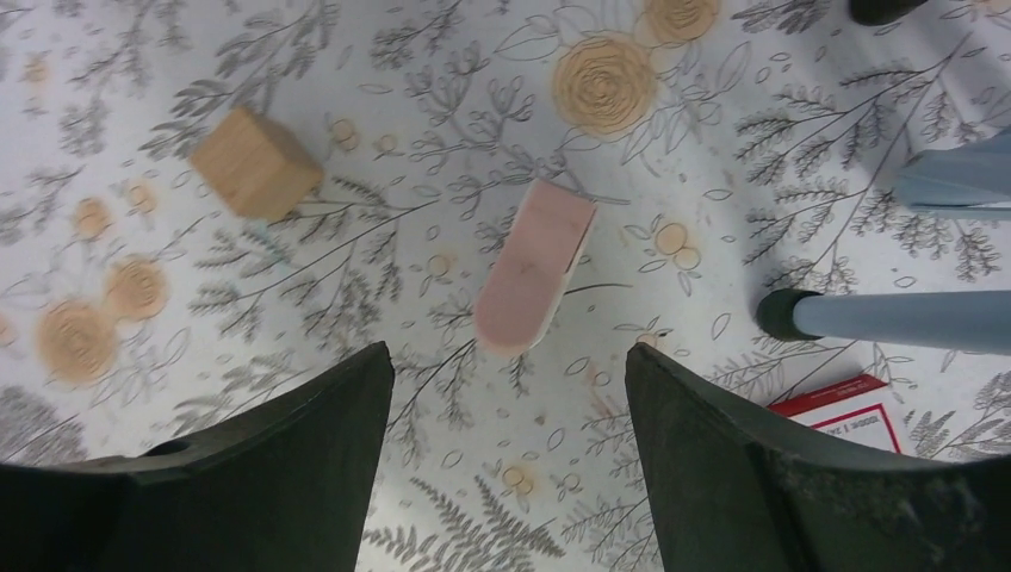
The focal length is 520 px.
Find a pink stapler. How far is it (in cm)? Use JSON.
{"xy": [541, 250], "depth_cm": 16.9}
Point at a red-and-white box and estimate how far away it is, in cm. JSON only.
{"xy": [851, 410], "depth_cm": 18.3}
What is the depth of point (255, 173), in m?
0.189
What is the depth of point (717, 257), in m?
0.200
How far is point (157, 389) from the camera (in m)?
0.234
